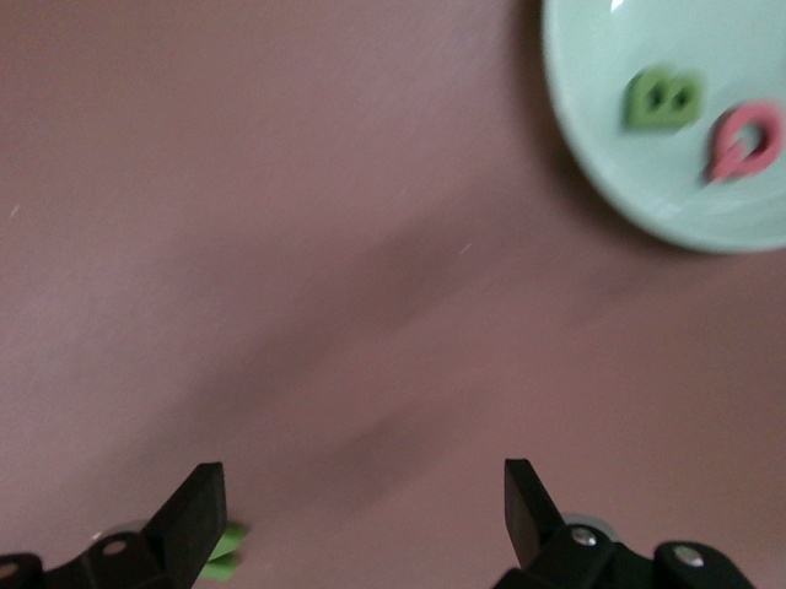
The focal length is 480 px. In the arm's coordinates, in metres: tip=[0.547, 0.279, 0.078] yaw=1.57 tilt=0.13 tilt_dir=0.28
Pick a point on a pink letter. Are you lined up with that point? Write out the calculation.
Pink letter: at (742, 141)
Where the gripper would land: (367, 374)
Gap right in the image ≈ 0.177 m
Gap up in the image ≈ 0.113 m
Image right, in the arm's axes = (cos(yaw), sin(yaw)) = (cos(1.57), sin(1.57)) = (0.001, 1.000)
Image up, in the arm's axes = (-sin(yaw), cos(yaw)) = (-1.000, 0.001)
Move = gap right · image right + gap up · image up = 0.177 · (0.001, 1.000) + 0.113 · (-1.000, 0.001) = (-0.113, 0.177) m
Target = tip + move = (0.547, 0.279) + (-0.113, 0.177) = (0.434, 0.456) m
Distance to move = √((-0.113)² + 0.177²) = 0.210 m
Lined up (within 0.02 m)? 0.210 ≥ 0.02, so no
